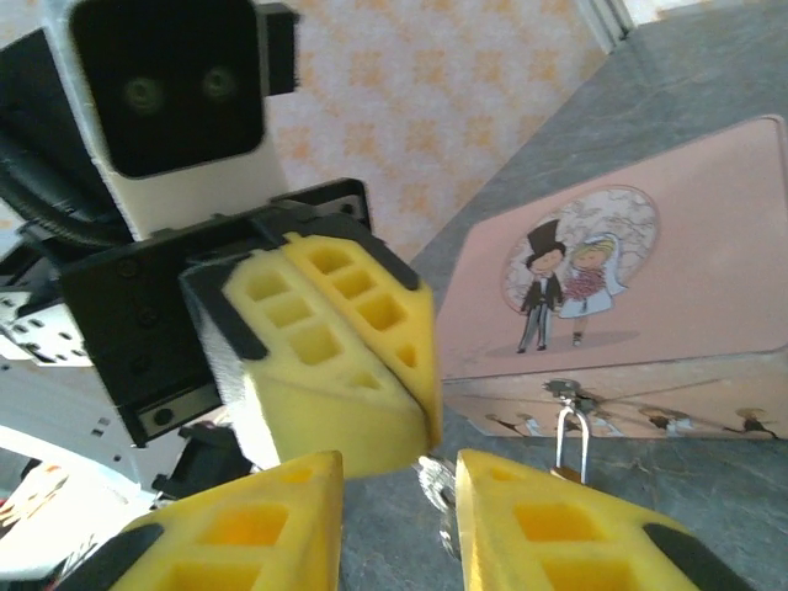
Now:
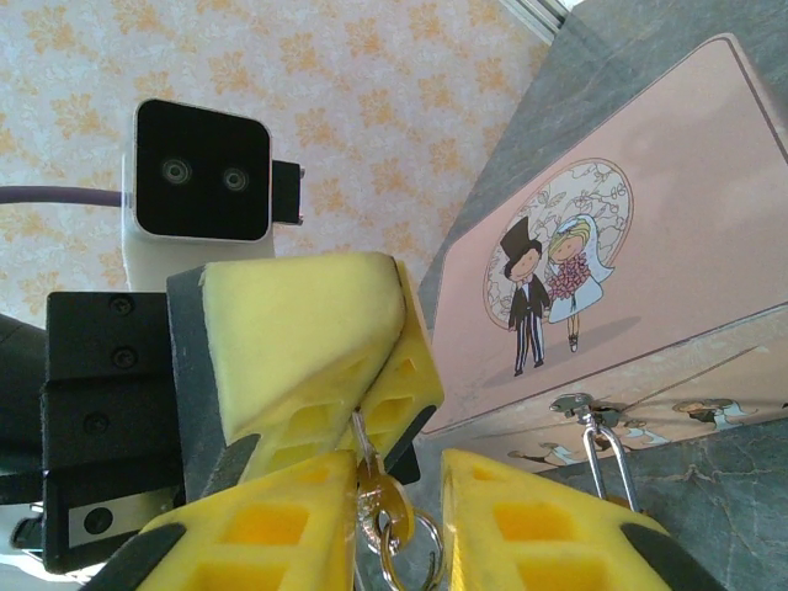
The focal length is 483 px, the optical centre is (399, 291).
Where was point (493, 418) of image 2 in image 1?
[488, 382]
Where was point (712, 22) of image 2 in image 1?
[763, 89]
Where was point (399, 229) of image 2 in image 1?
[417, 189]
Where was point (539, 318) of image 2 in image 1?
[551, 310]
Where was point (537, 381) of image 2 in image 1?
[536, 361]
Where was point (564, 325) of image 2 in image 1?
[572, 322]
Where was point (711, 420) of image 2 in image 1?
[663, 427]
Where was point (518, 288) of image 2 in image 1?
[536, 280]
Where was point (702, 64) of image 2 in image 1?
[750, 136]
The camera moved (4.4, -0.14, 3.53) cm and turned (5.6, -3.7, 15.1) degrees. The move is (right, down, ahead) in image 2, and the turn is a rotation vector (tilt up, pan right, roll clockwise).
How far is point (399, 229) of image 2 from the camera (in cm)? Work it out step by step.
Same point in image 1: (417, 189)
Lens distortion: small
Without the rotation = (417, 189) rotated by (-5.6, 3.7, -15.1) degrees = (427, 232)
Parallax in x = 427 − 399 = 28 px
Pixels from centre = 427 − 399 = 28 px
Depth = (focal length × move right − pixels from centre × move ahead) / parallax = (483 × 4.4 − 28 × 3.53) / 28 = (2125.2 − 98.84) / 28 = 2026.36 / 28 = 72.4 cm
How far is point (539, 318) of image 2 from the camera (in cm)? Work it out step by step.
Same point in image 1: (551, 310)
Lens distortion: small
Without the rotation = (551, 310) rotated by (-5.6, 3.7, -15.1) degrees = (592, 312)
Parallax in x = 592 − 539 = 53 px
Pixels from centre = 592 − 399 = 193 px
Depth = (focal length × move right − pixels from centre × move ahead) / parallax = (483 × 4.4 − 193 × 3.53) / 53 = (2125.2 − 681.29) / 53 = 1443.91 / 53 = 27.2 cm
